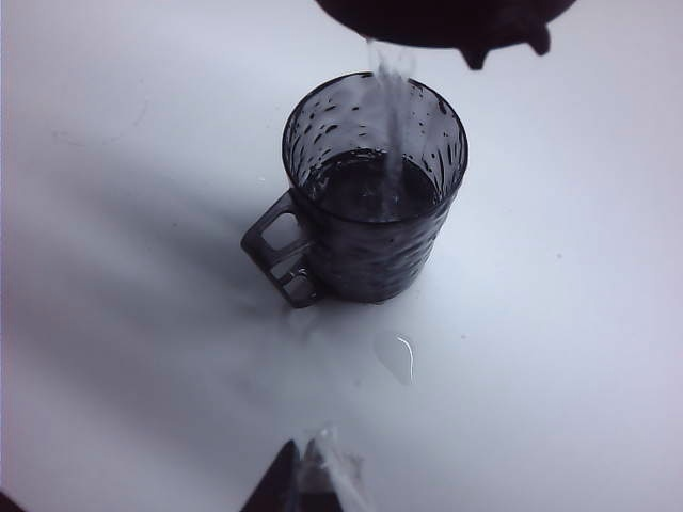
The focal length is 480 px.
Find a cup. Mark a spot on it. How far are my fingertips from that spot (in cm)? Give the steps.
Where the fingertips would meet: at (302, 443), depth: about 9.6 cm
Cup: at (339, 203), depth: about 25.4 cm
Ahead = object depth - fingertip depth = 25.4 - 9.6 = 15.8 cm
Right of the fingertips: about 0.5 cm
Down from the fingertips: about -6.4 cm
Total distance = sqrt(ahead^2 + right^2 + down^2) = sqrt(15.8^2 + 0.5^2 + (-6.4)^2) = 17.1 cm
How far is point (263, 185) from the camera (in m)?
0.30
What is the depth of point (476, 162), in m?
0.31
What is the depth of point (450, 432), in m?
0.24
